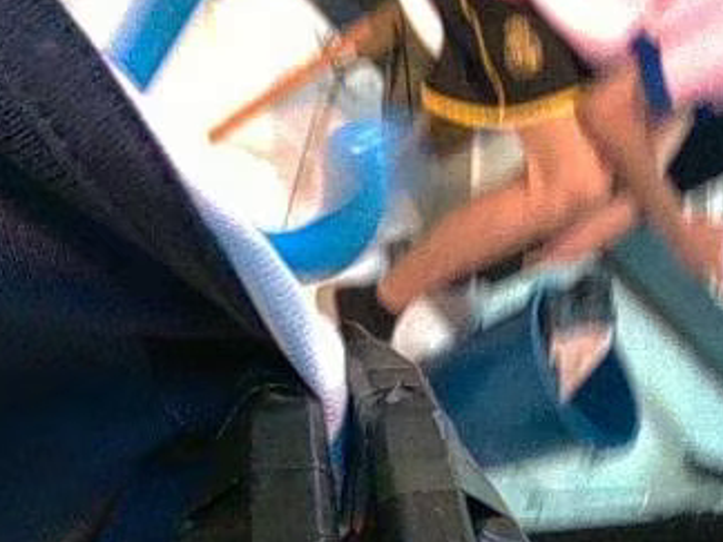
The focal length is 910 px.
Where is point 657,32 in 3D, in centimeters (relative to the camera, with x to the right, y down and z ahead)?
(33.1, -27.3, 106.8)

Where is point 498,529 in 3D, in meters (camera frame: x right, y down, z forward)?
(0.011, 0.021, 0.077)

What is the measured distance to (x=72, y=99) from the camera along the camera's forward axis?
0.068m

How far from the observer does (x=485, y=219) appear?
3.745 feet

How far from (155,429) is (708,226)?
112.6cm

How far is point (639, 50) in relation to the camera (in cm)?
107.5

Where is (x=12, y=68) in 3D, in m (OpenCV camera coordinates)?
(-0.027, -0.016, 0.066)

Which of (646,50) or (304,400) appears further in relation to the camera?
(646,50)

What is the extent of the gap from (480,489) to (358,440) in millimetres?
14

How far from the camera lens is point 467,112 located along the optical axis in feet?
3.611

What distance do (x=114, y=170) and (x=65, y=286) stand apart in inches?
1.18

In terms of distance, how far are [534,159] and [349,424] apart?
3.452ft

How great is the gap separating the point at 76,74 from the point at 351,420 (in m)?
0.042

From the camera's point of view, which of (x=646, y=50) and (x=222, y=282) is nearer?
(x=222, y=282)

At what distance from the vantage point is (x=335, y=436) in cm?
8.7

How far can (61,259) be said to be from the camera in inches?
3.75

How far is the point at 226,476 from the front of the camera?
7.7 cm

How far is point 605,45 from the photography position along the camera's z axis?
1.089 metres

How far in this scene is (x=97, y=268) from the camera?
0.096m

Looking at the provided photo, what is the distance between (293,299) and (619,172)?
106.1 cm
